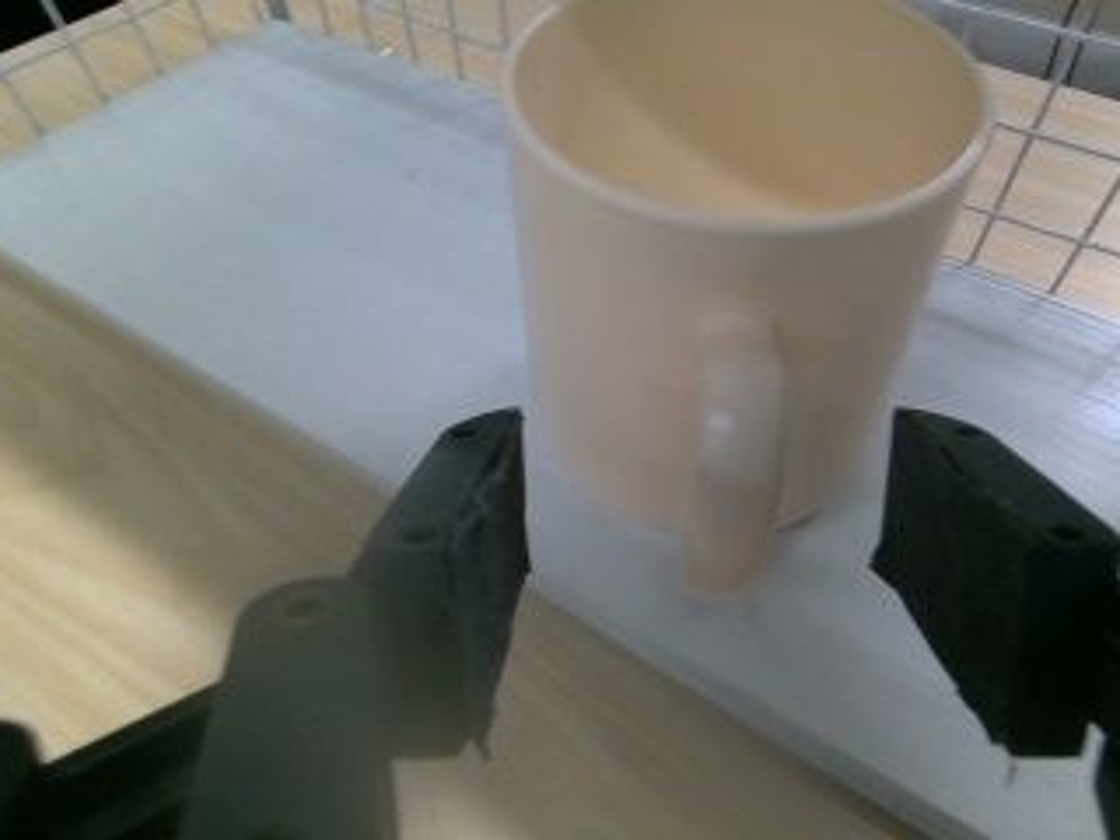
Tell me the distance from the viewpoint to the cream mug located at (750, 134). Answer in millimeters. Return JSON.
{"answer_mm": 170}
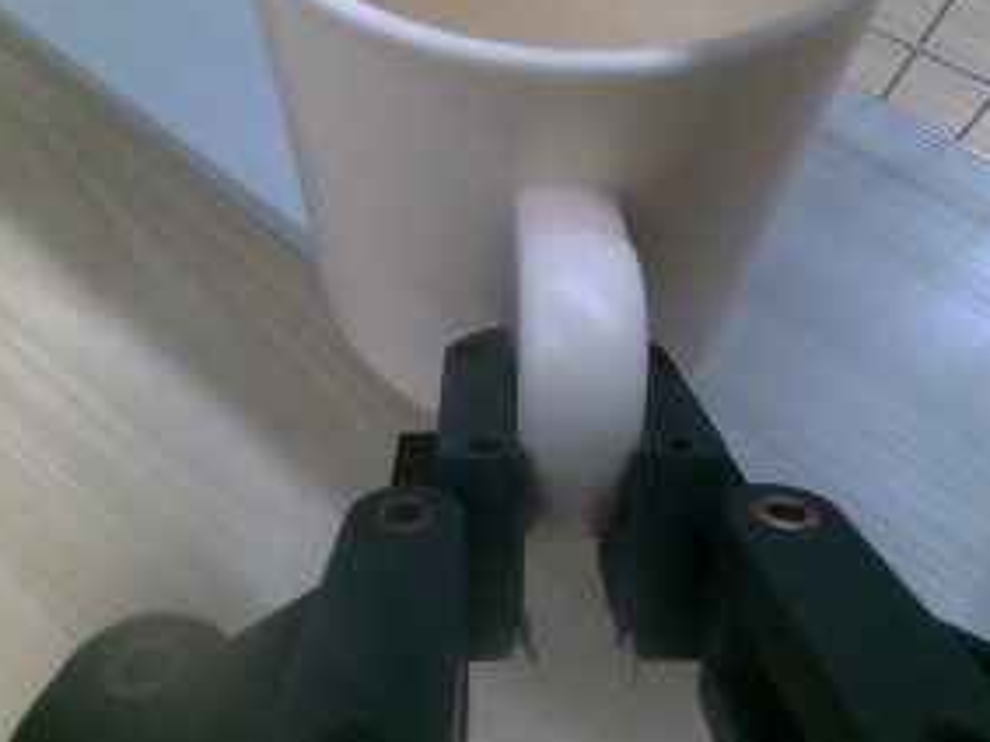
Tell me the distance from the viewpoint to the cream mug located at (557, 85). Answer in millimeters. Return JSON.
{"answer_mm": 71}
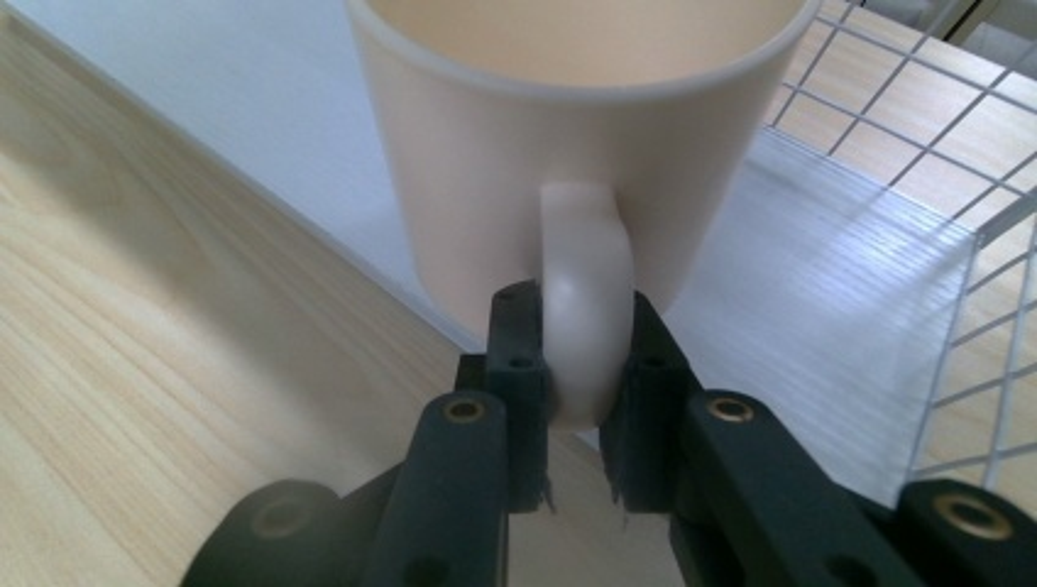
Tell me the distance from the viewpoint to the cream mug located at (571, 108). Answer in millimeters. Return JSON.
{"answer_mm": 70}
